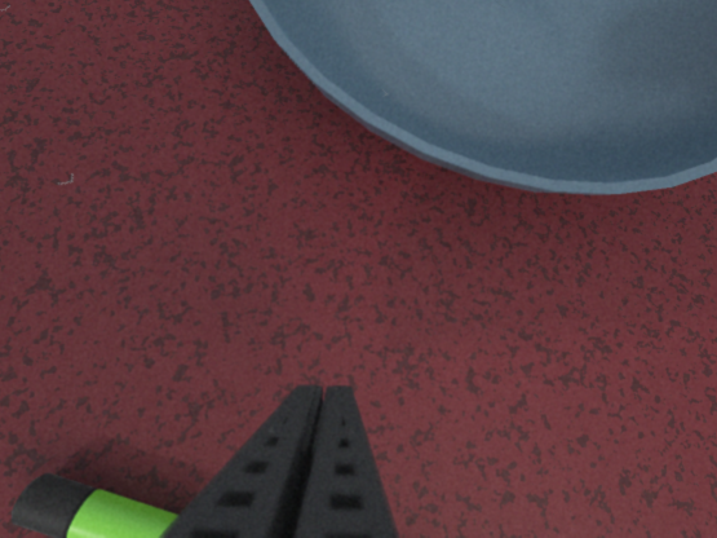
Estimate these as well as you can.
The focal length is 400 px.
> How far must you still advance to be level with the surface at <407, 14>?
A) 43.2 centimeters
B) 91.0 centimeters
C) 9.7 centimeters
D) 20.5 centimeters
C
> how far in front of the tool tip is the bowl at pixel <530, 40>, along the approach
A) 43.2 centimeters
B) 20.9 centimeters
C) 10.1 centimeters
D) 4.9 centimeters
C
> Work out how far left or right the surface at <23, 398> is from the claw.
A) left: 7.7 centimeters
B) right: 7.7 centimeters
A
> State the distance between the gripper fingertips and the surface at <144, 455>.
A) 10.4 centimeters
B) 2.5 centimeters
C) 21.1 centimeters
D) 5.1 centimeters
D
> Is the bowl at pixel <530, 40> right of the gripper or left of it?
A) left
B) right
B
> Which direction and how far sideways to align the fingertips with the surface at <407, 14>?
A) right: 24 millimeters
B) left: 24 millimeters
A
